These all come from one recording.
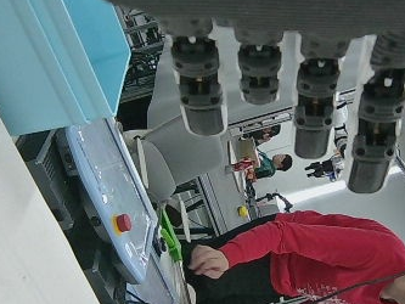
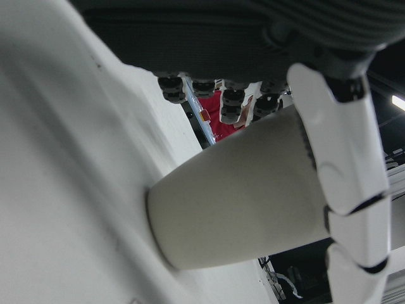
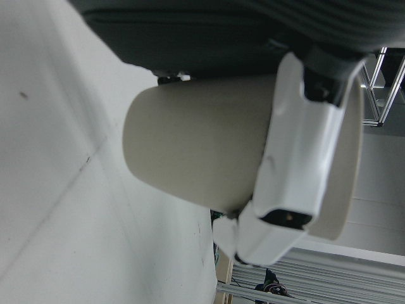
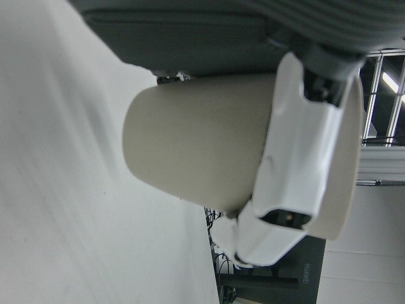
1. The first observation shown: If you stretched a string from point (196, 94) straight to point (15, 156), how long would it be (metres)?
0.529 m
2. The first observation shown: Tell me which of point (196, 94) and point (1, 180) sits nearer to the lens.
point (196, 94)
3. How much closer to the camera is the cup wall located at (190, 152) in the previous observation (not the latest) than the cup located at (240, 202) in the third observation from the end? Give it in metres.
0.020 m
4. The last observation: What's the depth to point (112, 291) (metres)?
0.324 m
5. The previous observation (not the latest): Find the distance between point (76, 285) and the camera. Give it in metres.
0.302 m
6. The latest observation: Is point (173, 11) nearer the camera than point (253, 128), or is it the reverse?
point (173, 11)
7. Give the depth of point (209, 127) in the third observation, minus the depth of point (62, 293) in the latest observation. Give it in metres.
-0.136 m
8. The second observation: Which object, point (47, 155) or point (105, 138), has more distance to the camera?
point (105, 138)
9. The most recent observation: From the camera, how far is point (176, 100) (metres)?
0.125 m
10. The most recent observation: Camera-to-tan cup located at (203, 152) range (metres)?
0.112 m
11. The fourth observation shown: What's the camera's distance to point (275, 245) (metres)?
0.092 m
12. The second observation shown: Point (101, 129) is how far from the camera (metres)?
0.151 m
